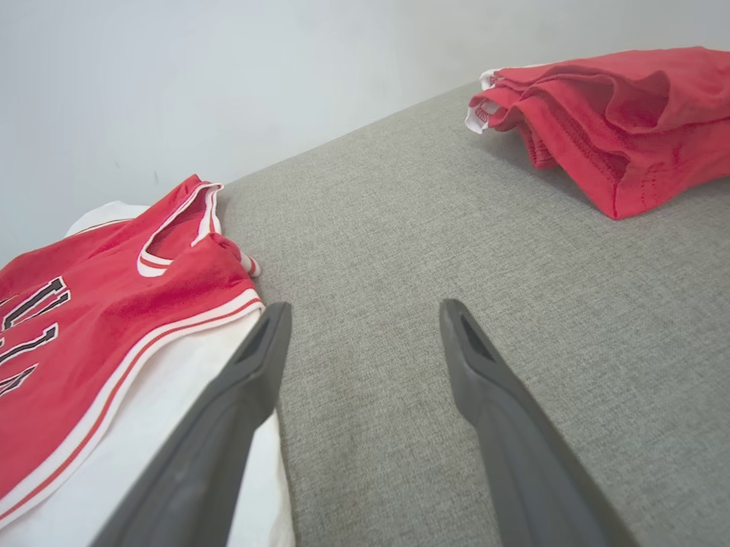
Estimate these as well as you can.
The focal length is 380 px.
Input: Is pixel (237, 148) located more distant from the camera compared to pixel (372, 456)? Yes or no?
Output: yes
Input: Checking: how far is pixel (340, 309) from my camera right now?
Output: 18.8 centimetres
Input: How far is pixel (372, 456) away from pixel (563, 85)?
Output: 20.5 centimetres
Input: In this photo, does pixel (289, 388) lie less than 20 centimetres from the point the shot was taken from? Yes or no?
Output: yes
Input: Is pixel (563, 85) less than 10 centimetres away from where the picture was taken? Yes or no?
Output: no
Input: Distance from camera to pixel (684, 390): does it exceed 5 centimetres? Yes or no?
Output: yes
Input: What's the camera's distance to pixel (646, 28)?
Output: 59.0 centimetres
